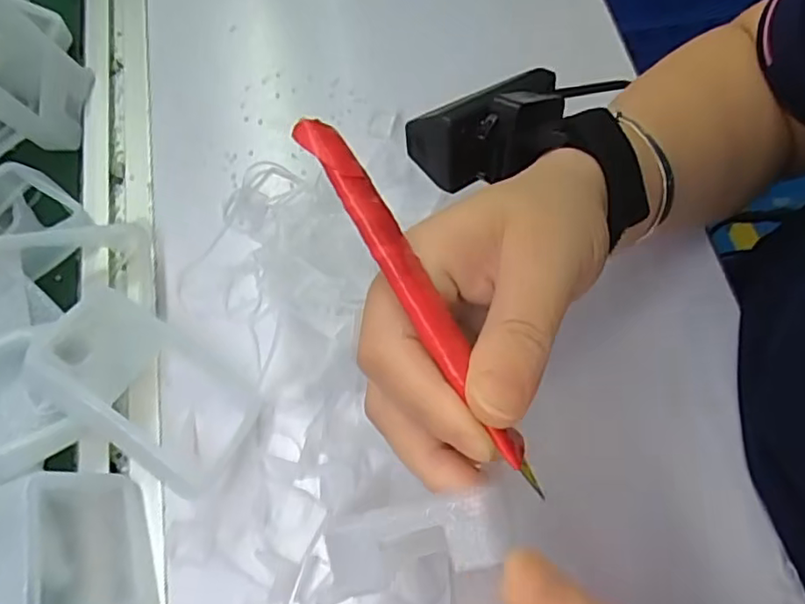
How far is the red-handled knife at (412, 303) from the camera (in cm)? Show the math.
Edge pixels: (306, 117), (543, 497)
Real size across the view ~ 11.9 cm
Size in the image = sqrt((543 - 306)**2 + (497 - 117)**2) = 448 px
Focal length ~ 610 px
Distance = focal length * real size / size in the image = 610 * 11.9 / 448 = 16.2 cm
